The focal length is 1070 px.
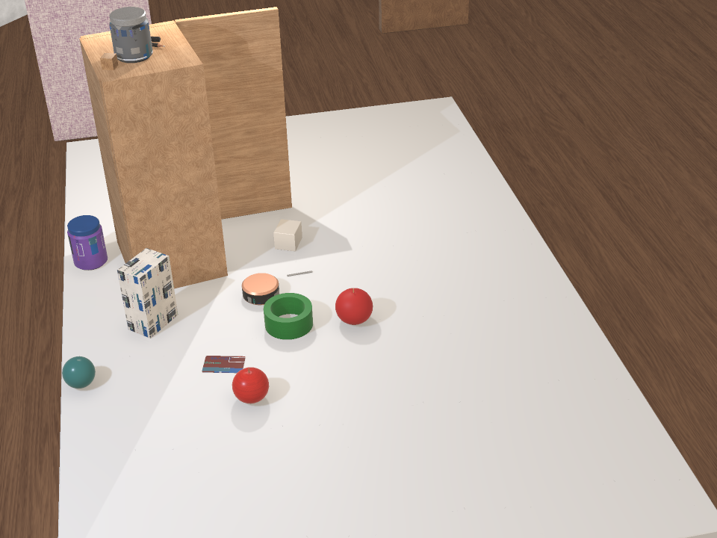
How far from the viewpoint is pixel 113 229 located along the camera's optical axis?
270.7cm

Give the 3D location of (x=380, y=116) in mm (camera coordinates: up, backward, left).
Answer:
(452, -3175, -66)

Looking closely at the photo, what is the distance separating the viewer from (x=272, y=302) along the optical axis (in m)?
2.362

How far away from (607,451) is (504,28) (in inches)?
142.98

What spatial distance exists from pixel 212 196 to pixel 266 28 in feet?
1.366

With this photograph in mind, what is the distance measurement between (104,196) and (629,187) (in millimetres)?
2097

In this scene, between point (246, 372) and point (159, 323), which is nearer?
point (246, 372)

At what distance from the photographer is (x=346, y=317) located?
2.331 metres

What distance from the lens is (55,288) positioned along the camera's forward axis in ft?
11.848

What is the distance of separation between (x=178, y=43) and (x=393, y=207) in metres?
0.739

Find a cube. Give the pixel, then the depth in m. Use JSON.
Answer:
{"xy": [109, 61], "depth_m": 2.194}

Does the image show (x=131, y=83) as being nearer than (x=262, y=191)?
Yes

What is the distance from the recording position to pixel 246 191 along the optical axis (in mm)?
2704

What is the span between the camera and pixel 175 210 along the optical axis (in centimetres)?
238.3

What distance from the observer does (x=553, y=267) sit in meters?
2.528

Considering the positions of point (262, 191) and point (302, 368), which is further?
point (262, 191)

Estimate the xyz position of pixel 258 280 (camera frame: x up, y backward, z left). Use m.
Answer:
(-0.027, -2.454, 0.229)

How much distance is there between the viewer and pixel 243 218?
2.736 meters
